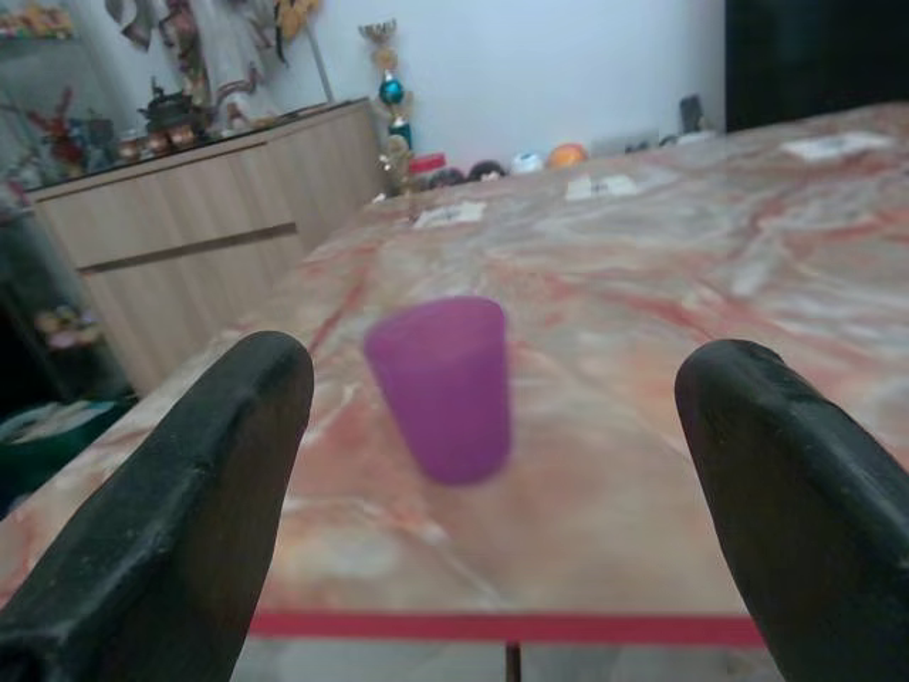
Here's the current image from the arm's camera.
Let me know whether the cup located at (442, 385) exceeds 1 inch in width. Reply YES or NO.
YES
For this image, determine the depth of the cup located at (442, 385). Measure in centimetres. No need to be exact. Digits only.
25
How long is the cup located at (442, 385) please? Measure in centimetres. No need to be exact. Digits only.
9
